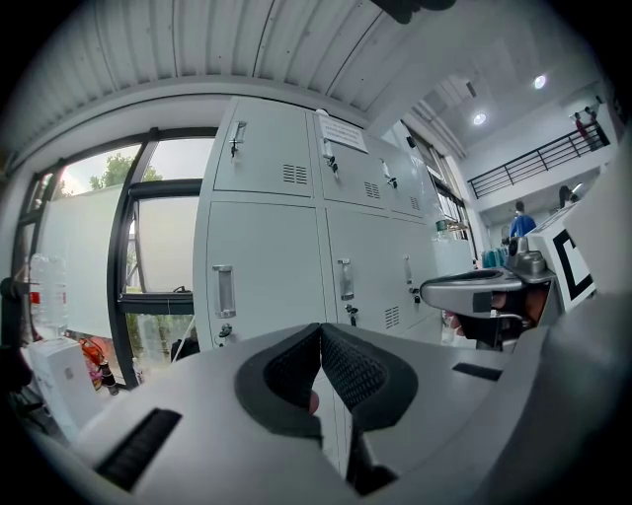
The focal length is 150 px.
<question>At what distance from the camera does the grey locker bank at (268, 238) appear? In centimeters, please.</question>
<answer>32.6 cm</answer>
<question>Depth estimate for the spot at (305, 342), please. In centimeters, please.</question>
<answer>8.4 cm</answer>
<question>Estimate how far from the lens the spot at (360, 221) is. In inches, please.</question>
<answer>17.6 in</answer>
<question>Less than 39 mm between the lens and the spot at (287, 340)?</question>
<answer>no</answer>
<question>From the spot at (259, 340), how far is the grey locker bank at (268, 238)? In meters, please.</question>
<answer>0.273 m</answer>
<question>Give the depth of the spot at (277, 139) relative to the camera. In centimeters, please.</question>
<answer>38.6 cm</answer>
